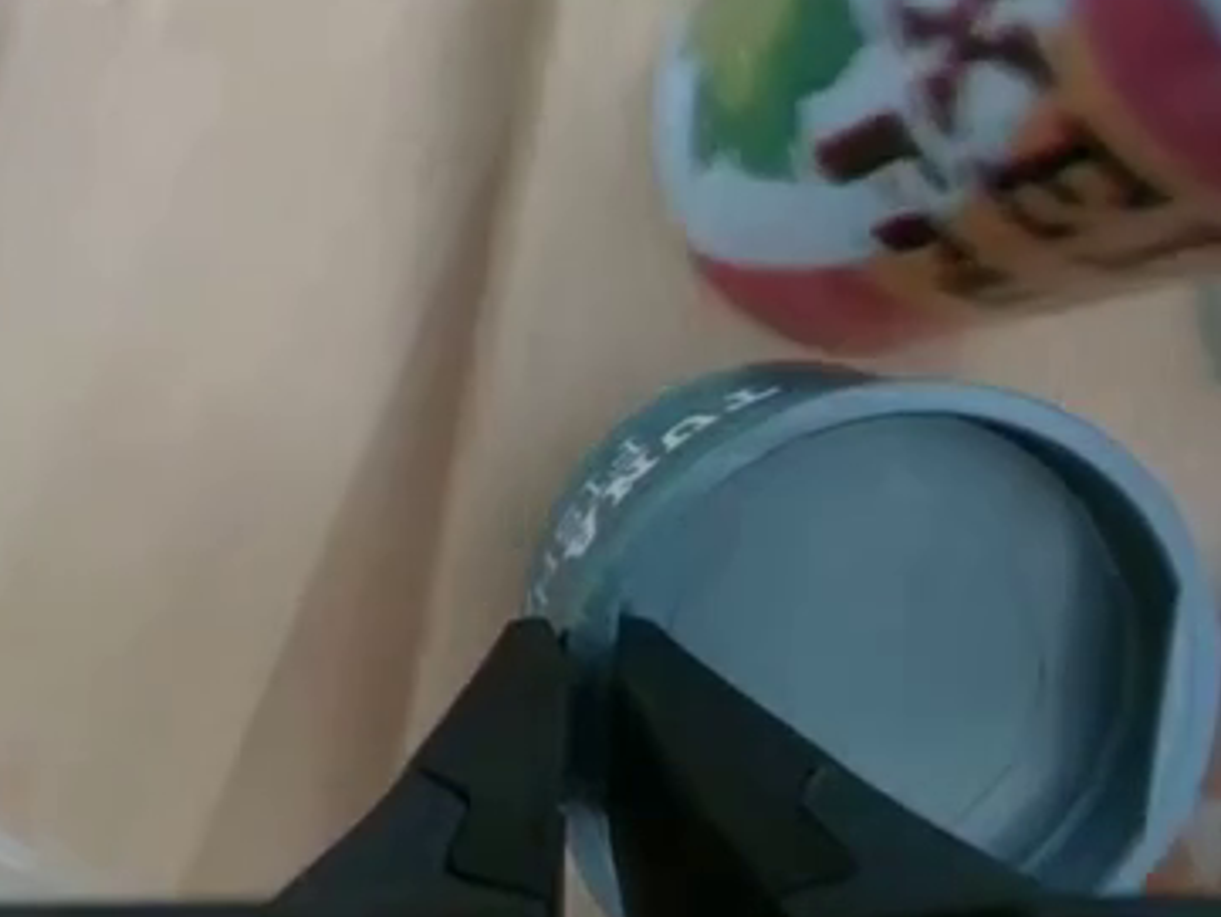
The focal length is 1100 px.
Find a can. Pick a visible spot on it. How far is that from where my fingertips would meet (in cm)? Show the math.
Where the fingertips would meet: pixel (571, 692), depth ≈ 10.9 cm
Can: pixel (901, 546), depth ≈ 11.9 cm
Forward = object depth − fingertip depth = 11.9 − 10.9 = 1.0 cm
Right of the fingertips ≈ 3.7 cm
Down from the fingertips ≈ -1.4 cm
Total distance = √(forward² + right² + down²) = √(1.0² + 3.7² + (-1.4)²) = 4.1 cm
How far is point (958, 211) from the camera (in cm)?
10.7
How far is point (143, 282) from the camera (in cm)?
18.0
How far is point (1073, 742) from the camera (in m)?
0.124
